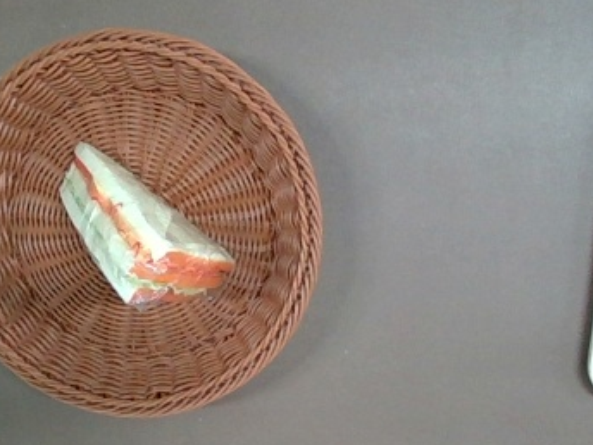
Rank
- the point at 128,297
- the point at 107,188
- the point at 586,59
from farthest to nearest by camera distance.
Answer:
the point at 586,59, the point at 107,188, the point at 128,297

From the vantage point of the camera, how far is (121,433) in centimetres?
57.0

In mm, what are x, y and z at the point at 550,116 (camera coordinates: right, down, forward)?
(203, -83, 552)

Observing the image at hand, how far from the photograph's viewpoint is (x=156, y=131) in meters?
0.539

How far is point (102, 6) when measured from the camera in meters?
0.543

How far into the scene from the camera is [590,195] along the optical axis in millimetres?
557

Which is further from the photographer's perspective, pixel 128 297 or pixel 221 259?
pixel 221 259

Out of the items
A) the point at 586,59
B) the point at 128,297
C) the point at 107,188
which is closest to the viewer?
the point at 128,297

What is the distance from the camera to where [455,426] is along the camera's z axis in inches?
22.49

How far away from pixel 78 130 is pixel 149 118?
0.190 ft

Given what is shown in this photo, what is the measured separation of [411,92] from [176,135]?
0.190 m

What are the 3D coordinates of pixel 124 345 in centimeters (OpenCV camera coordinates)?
(-14.5, 10.4, 55.2)

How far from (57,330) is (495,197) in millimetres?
379

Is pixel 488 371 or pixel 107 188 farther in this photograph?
pixel 488 371

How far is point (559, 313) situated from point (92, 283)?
1.289ft

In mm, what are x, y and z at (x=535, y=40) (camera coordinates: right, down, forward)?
(186, -141, 548)

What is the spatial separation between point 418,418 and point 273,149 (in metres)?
0.262

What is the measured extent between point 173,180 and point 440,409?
0.298 metres

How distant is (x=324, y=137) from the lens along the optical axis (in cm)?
55.3

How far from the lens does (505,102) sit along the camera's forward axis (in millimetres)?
551

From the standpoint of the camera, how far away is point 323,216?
55.8 centimetres

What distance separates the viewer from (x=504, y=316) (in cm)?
56.5
